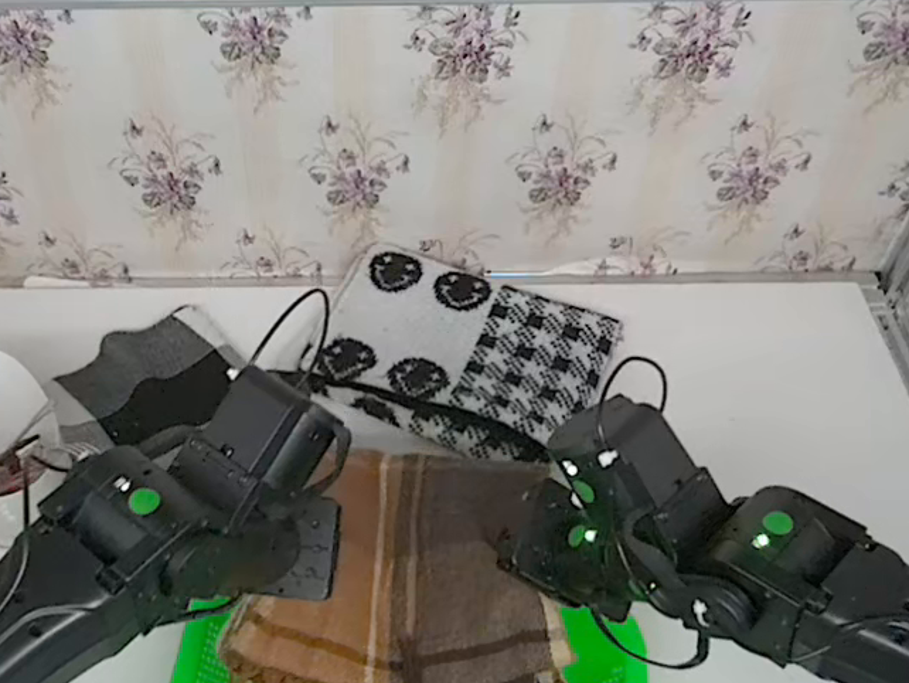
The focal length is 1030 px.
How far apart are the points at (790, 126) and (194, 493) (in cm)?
88.5
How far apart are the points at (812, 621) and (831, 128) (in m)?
0.79
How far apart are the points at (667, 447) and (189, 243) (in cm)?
78.0
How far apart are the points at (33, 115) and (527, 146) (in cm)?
53.6
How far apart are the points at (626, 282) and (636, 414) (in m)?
0.72
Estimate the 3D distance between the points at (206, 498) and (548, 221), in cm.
77.2
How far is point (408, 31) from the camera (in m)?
1.05
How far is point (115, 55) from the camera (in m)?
1.05
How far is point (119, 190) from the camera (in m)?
1.17
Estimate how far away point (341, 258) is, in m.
1.24
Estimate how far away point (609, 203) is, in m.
1.21
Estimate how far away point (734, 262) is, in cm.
127.0
